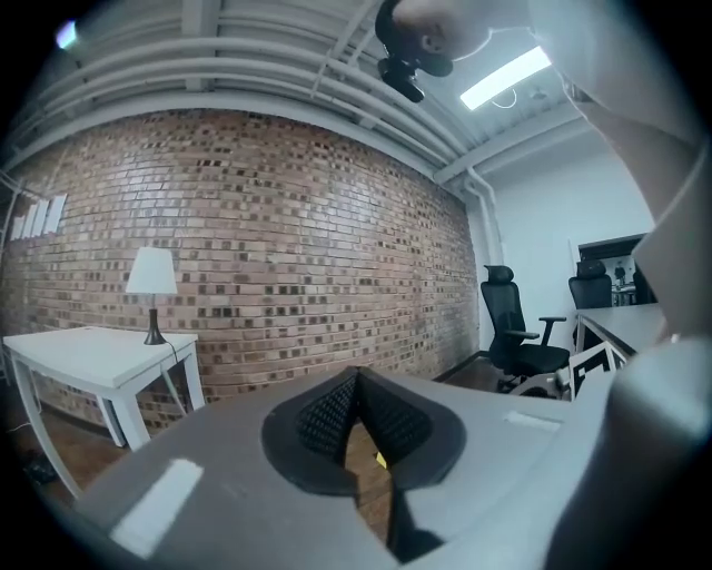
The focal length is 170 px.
Say the depth of the point at [303, 338].
1: 92.5cm
2: 48.0cm
3: 24.9cm
Answer:
1
What's the spatial distance between the point at [388, 228] and the point at [391, 356]?
1: 196.3cm
2: 103.1cm
Answer:
2
Is the camera closer to the point at [388, 228] than to the point at [306, 293]?
1: Yes
2: No
Answer:
2
Nearer to camera: the point at [388, 419], or the point at [355, 192]?
1: the point at [355, 192]
2: the point at [388, 419]
Answer:
2
